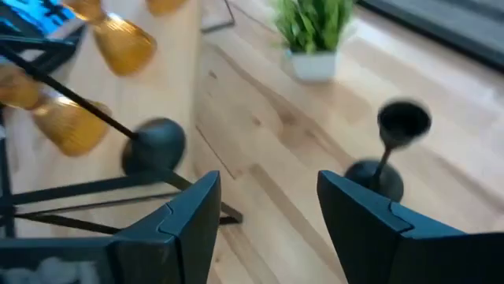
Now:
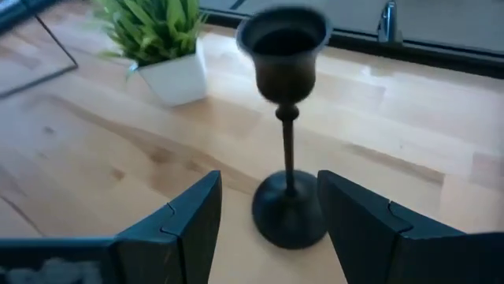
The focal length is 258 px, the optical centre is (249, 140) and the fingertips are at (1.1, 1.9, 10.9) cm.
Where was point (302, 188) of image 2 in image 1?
[386, 177]
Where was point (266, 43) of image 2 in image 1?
[393, 119]
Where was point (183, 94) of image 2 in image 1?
[314, 75]
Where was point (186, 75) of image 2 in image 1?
[322, 65]
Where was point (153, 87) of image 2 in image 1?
[294, 65]
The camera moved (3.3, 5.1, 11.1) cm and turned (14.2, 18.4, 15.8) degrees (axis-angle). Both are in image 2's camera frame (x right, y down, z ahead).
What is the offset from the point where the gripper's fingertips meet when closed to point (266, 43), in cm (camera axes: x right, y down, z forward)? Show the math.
Match in image 1: (393, 119)
Lens distortion: small
With the camera's turn undone = (393, 119) rotated by (-14.2, -18.4, -15.8) degrees = (297, 158)
Parallax in y = 158 - 43 = 115 px
Pixels from centre = 158 - 140 = 18 px
Depth = (focal length * move down - pixels from centre * move ahead) / parallax = (258 * 5.1 - 18 * 11.1) / 115 = (1315.8 - 199.8) / 115 = 1116 / 115 = 9.7 cm
Right of the camera = (x - centre x) * depth / focal length = (266 - 249) * 9.7 / 258 = 0.6 cm
Down from the camera = (y - centre y) * depth / focal length = (43 - 140) * 9.7 / 258 = -3.6 cm
From the fingertips = (right, down, depth) - fingertips = (0.6, -3.6, 9.7) - (1.1, 1.9, 10.9) = (-0.5, -5.5, -1.2) cm
Would the fingertips close on that exact spot? no
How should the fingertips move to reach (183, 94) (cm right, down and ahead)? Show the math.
Match in image 1: (314, 75)
Lens distortion: small
With the camera's turn undone = (314, 75) rotated by (-14.2, -18.4, -15.8) degrees = (219, 137)
Parallax in y = 137 - 94 = 43 px
Pixels from centre = 137 - 140 = -3 px
Depth = (focal length * move down - pixels from centre * move ahead) / parallax = (258 * 5.1 - (-3) * 11.1) / 43 = (1315.8 - (-33.3)) / 43 = 1349.1 / 43 = 31.4 cm
Right of the camera = (x - centre x) * depth / focal length = (183 - 249) * 31.4 / 258 = -8.0 cm
Down from the camera = (y - centre y) * depth / focal length = (94 - 140) * 31.4 / 258 = -5.6 cm
From the fingertips = (right, down, depth) - fingertips = (-8.0, -5.6, 31.4) - (1.1, 1.9, 10.9) = (-9.1, -7.5, 20.5) cm
Would the fingertips close on that exact spot? no
